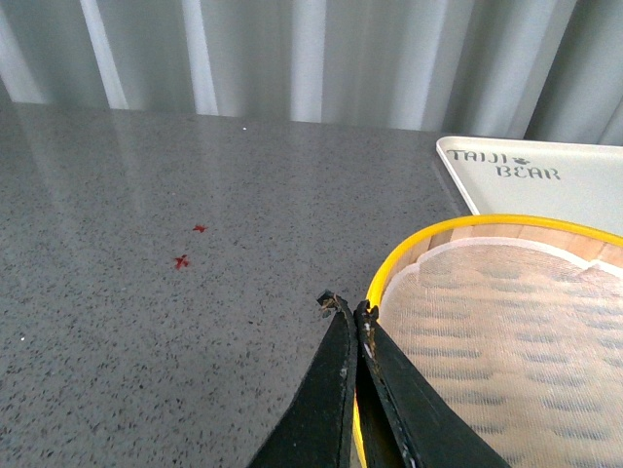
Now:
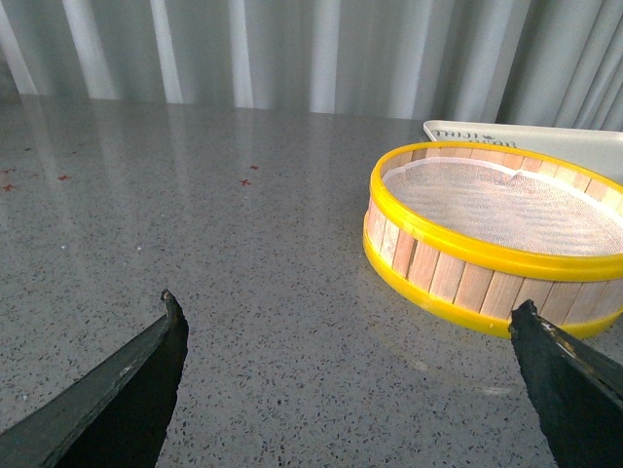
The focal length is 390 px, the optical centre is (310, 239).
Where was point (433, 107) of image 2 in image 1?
[447, 115]
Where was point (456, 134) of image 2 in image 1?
[478, 156]
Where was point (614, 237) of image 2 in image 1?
out of view
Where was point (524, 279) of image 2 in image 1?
out of view
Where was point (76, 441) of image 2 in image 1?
on the gripper
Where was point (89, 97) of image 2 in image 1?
[9, 99]
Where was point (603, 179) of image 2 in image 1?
out of view
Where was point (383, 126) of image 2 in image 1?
[382, 141]
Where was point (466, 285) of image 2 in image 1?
out of view
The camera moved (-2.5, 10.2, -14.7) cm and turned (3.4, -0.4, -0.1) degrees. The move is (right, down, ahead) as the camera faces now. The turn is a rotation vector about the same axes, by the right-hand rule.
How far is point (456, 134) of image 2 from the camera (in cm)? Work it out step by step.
Same point in image 1: (478, 156)
Lens distortion: small
With the camera's turn undone = (478, 156) rotated by (-3.4, 0.4, 0.1) degrees = (480, 180)
Shift in y = 180 - 134 = 46 px
Pixels from centre = 180 - 239 = -59 px
Depth = (focal length * move down - pixels from centre * move ahead) / shift = (390 * 10.2 - (-59) * (-14.7)) / 46 = (3978 - 867.3) / 46 = 3110.7 / 46 = 67.6 cm
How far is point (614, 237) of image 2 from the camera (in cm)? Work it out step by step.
Same point in image 1: out of view, so can't triangulate
Depth by eye ≈ 31.7 cm
